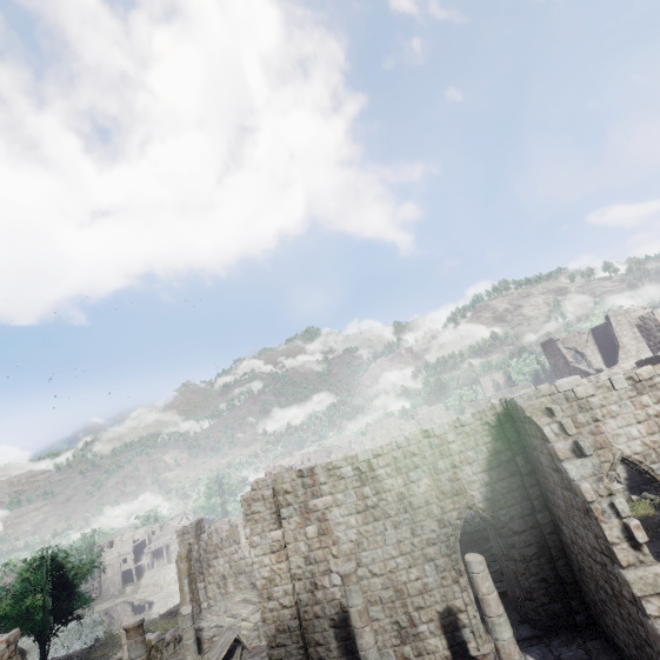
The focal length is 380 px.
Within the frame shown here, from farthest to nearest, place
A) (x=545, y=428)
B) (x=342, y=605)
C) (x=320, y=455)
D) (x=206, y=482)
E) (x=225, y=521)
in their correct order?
(x=320, y=455), (x=206, y=482), (x=225, y=521), (x=342, y=605), (x=545, y=428)

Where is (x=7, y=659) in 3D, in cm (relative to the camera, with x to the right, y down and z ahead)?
(-1121, 1155, 1340)

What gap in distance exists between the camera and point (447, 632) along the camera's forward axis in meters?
12.0

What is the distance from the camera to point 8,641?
13.5 m

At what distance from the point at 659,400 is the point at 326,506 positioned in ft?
39.3

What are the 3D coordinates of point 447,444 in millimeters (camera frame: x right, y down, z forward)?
(4292, 4191, 13458)

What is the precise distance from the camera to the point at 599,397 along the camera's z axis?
1262 cm

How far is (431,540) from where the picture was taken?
42.0ft

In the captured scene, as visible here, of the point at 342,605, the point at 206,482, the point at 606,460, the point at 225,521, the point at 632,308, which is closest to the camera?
the point at 606,460

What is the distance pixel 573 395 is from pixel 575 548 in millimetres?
4974

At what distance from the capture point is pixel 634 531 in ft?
24.0

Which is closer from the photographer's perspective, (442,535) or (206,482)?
(442,535)

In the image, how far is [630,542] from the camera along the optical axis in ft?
24.4

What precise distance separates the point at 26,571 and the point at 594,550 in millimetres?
37205

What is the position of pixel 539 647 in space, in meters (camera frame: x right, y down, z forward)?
(6.22, 9.44, 10.82)

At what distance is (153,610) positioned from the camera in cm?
5321

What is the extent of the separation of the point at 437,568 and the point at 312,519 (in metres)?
4.60

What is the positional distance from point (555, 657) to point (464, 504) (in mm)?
4383

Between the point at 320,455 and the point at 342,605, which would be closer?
the point at 342,605

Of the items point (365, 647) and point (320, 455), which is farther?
point (320, 455)

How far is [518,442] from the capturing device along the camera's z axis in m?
12.6

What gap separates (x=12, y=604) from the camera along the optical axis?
27.4 metres

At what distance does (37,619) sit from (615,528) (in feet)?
124
